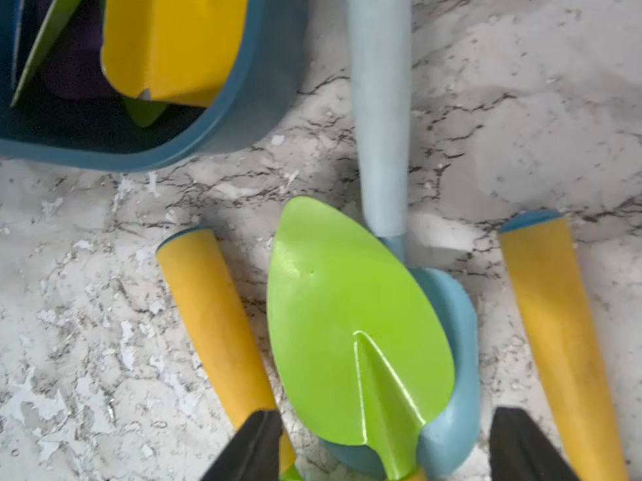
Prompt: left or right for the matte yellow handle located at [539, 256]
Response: Right.

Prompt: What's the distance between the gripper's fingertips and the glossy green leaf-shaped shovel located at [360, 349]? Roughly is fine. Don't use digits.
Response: Nine centimetres.

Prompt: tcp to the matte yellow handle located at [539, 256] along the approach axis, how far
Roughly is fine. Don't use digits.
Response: Seven centimetres.

